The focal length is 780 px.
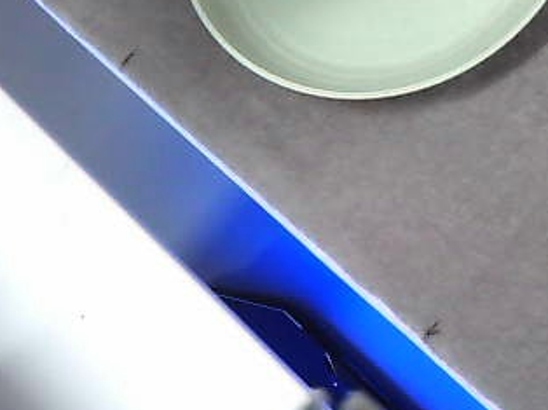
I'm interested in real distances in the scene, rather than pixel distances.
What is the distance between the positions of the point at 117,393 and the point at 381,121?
0.187 metres

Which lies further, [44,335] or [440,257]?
[44,335]

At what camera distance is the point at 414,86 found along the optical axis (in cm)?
37.5

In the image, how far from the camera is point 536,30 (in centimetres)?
38.8

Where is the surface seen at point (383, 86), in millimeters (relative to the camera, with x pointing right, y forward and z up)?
(53, 385, 58)

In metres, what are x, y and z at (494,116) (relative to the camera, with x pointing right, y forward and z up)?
(0.108, 0.381, 0.044)

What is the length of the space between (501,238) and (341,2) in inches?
5.87

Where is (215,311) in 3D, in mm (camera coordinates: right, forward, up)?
(-29, 386, -52)

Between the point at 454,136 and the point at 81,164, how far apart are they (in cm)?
19.6

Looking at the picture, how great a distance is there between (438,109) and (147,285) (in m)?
0.170

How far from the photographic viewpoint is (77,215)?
1.375 ft

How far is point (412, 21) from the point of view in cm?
40.0

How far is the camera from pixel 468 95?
0.388 m

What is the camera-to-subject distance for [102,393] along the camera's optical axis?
38.7cm

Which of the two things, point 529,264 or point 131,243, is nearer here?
point 529,264

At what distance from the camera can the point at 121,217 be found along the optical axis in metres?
0.413

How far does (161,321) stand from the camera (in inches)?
15.39

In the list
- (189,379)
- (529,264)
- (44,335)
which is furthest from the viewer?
(44,335)

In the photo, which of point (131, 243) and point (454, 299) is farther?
point (131, 243)

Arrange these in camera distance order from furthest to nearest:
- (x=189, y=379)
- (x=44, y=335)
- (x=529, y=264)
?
1. (x=44, y=335)
2. (x=189, y=379)
3. (x=529, y=264)

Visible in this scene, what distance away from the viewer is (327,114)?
1.326 ft

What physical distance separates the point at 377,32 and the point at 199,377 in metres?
0.194

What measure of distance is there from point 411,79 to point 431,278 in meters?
0.097
